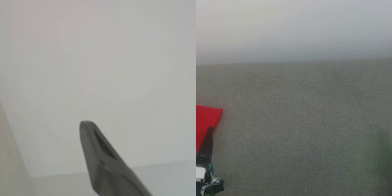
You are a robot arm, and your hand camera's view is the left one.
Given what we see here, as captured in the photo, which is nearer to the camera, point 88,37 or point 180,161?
point 88,37

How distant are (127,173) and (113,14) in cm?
48.4

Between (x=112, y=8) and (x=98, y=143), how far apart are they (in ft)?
1.534

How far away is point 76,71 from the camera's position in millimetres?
584

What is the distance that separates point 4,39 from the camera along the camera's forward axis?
51.2 centimetres

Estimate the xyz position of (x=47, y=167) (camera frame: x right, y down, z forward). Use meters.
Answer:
(-0.177, 0.249, 0.810)

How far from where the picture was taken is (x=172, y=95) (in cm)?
64.8

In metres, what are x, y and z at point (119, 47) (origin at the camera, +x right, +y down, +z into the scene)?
(0.045, -0.115, 0.561)

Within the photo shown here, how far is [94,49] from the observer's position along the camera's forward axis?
21.95 inches

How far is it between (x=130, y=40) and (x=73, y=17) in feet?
0.451

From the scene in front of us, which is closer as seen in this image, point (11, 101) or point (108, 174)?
point (108, 174)

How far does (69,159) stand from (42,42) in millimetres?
426

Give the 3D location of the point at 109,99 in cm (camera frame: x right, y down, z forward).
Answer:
(2.7, 0.4, 64.2)

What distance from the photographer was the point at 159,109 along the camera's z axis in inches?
26.45

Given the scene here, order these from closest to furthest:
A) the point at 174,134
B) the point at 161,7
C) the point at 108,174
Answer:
the point at 108,174 → the point at 161,7 → the point at 174,134

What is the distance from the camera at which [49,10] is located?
0.493 meters

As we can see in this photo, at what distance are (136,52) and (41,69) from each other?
226 mm

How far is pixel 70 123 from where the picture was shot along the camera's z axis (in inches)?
26.88

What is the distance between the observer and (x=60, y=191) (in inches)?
37.95

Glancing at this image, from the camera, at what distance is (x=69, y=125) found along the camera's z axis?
690 mm

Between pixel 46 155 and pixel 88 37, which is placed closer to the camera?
pixel 88 37

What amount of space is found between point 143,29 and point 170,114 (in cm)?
25.8

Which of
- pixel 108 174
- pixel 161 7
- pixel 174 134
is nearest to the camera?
pixel 108 174
